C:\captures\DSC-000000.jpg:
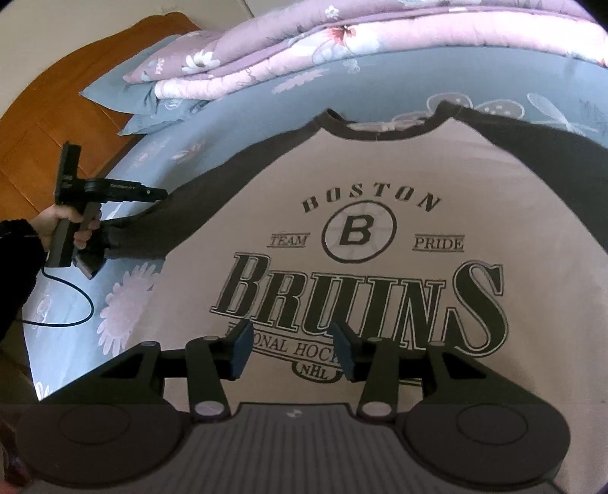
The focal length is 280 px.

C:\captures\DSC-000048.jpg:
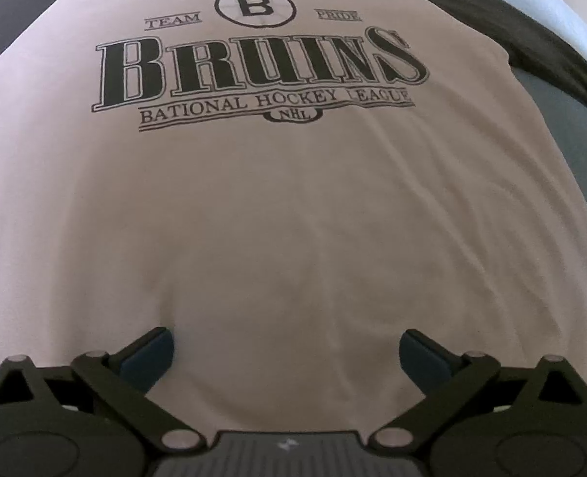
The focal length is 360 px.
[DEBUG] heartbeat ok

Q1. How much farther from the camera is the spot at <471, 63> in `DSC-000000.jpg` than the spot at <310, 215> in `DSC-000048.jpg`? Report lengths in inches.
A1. 6.6

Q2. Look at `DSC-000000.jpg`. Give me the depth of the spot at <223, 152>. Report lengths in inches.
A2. 18.6

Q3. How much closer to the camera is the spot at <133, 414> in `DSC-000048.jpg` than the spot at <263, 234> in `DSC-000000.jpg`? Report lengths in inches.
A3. 8.1

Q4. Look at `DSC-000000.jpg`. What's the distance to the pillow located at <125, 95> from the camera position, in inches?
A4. 34.3

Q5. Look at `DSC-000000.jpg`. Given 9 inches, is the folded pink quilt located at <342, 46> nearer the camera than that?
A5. no

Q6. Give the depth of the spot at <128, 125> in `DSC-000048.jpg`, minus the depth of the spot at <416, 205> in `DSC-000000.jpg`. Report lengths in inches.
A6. -1.4

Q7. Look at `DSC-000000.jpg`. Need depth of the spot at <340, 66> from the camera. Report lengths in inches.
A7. 21.6

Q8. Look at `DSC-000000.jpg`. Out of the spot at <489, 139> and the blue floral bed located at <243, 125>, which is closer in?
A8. spot at <489, 139>

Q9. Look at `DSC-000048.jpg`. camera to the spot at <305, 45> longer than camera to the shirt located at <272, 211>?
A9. yes

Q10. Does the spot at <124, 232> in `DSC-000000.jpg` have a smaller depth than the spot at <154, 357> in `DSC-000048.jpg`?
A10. no

